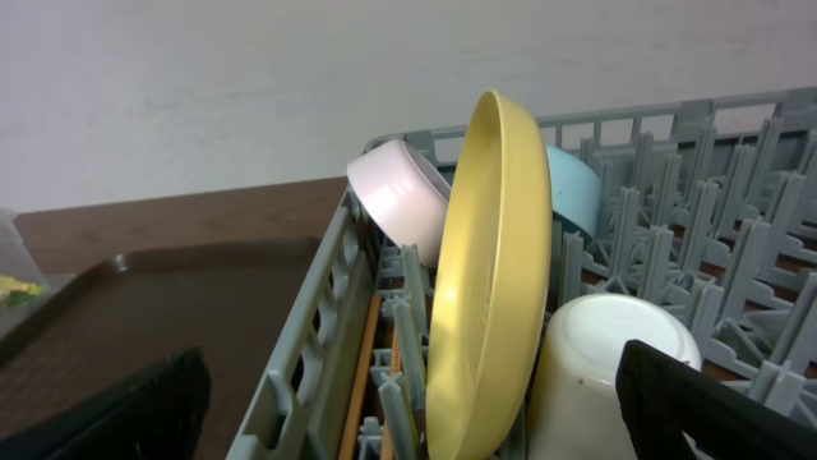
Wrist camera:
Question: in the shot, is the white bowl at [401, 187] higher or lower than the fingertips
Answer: higher

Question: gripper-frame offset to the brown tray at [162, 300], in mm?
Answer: 249 mm to the left / 171 mm down / 278 mm forward

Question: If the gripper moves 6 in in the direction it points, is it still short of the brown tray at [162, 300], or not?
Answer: yes

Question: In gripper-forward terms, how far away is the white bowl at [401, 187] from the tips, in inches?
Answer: 8.9 in

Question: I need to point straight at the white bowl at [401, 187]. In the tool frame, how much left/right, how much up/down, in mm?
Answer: 4 mm to the left / 31 mm down

